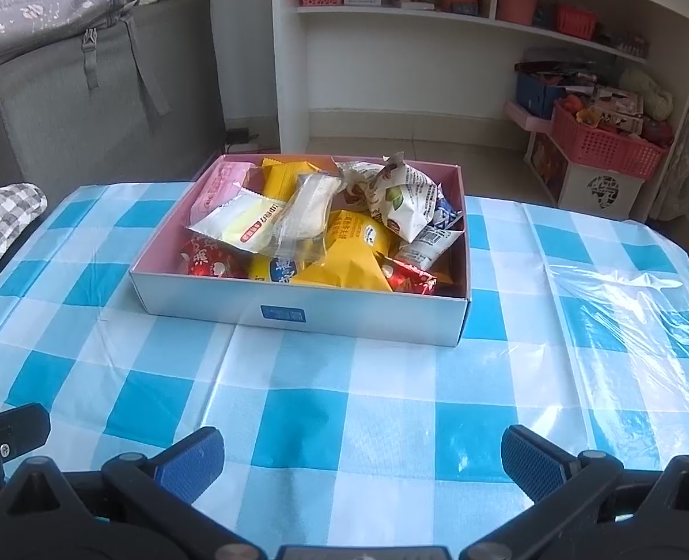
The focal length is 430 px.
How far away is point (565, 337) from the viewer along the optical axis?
0.30 m

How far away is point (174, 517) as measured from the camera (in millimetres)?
62

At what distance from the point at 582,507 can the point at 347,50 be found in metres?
1.30

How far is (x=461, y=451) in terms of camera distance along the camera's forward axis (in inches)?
9.19

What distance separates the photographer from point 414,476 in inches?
8.81

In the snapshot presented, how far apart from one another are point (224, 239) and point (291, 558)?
0.924 ft

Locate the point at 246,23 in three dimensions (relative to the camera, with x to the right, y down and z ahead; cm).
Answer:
(-28.0, -73.7, 104.2)

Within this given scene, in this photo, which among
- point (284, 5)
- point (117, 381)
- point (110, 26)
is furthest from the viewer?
point (284, 5)

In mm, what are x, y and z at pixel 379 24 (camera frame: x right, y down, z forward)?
(91, -744, 1081)

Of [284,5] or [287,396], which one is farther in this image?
[284,5]

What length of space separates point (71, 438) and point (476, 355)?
0.29 meters

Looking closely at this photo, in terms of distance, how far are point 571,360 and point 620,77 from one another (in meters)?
1.05

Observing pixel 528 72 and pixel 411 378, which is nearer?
pixel 411 378

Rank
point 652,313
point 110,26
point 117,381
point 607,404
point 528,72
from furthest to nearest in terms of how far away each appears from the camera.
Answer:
1. point 528,72
2. point 110,26
3. point 652,313
4. point 117,381
5. point 607,404

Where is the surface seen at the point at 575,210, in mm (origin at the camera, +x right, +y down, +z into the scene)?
(610, -201, 1021)

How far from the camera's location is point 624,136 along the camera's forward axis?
2.705 ft

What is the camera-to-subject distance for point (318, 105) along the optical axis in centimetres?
126.4

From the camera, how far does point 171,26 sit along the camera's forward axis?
77.4 centimetres

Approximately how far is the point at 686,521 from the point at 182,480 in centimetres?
11.2

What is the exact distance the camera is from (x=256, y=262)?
12.79 inches

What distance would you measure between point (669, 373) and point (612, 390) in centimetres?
7.0

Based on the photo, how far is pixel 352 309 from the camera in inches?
11.21

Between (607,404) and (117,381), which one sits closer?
(607,404)
